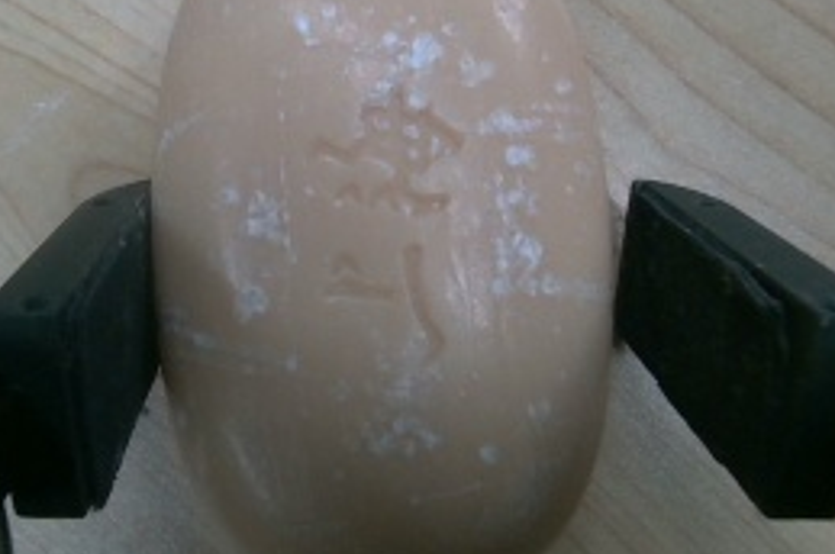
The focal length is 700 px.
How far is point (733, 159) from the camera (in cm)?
10.6
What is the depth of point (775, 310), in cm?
6.6
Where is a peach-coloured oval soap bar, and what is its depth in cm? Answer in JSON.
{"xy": [382, 243], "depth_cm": 7.0}
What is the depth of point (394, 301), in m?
0.070
